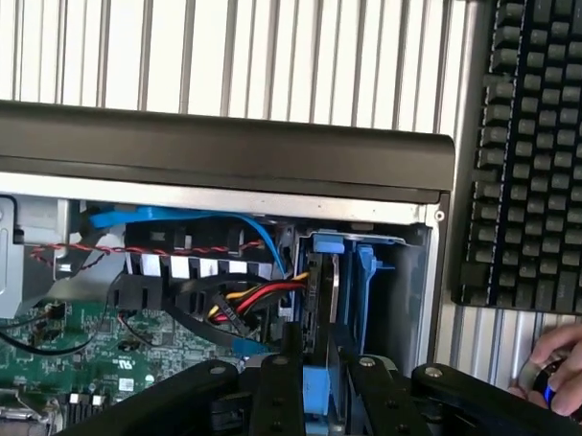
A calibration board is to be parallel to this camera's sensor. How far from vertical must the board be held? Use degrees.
88
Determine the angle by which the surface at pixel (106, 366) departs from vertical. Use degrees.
89
